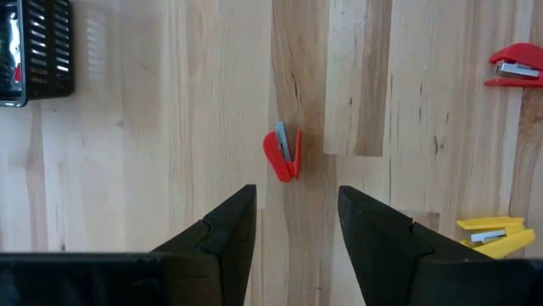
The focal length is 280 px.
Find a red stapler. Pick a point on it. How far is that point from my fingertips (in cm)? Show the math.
Where the fingertips would meet: pixel (298, 203), depth ≈ 11.0 cm
Red stapler: pixel (285, 166), depth ≈ 20.3 cm
Forward = object depth - fingertip depth = 20.3 - 11.0 = 9.3 cm
Right of the fingertips ≈ -0.1 cm
Down from the fingertips ≈ -1.1 cm
Total distance = sqrt(forward^2 + right^2 + down^2) = sqrt(9.3^2 + (-0.1)^2 + (-1.1)^2) = 9.4 cm
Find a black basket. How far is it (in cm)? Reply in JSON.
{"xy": [36, 53], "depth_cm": 20.7}
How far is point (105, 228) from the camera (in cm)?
25.6
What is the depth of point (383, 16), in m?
0.197
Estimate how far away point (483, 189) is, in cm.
19.5
